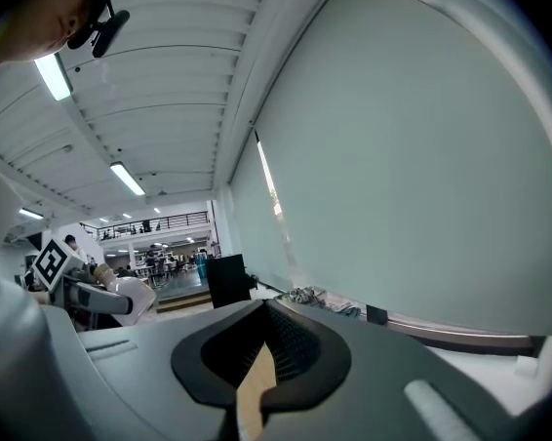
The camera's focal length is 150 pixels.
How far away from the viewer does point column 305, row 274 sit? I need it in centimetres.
Somewhere near 127.2 centimetres.

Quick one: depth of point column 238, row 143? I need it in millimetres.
Roughly 2068 millimetres.

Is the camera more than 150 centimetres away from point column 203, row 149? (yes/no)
Yes.

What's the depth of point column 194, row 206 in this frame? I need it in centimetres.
It's roughly 494.0 centimetres from the lens.

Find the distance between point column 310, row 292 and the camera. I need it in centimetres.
I'd estimate 109.2 centimetres.

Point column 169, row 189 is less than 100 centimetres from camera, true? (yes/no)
No.

